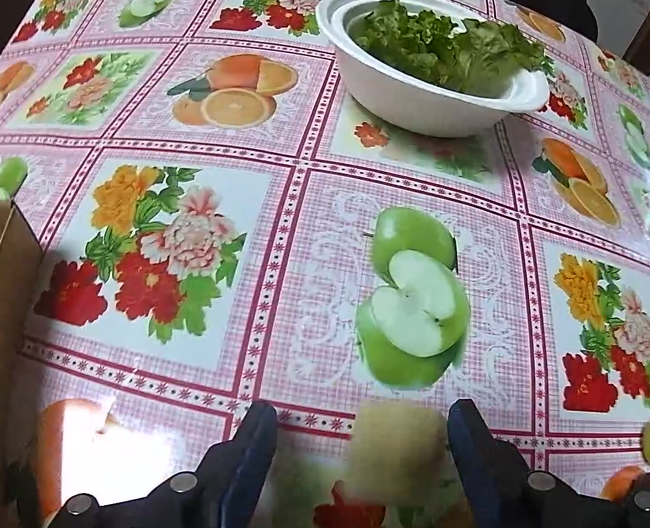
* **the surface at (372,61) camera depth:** 165 mm
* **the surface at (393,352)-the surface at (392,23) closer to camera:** The surface at (393,352)
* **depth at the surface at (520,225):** 188 mm
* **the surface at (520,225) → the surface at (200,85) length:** 217 mm
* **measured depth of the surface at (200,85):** 224 mm
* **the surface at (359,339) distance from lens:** 145 mm
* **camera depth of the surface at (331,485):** 115 mm
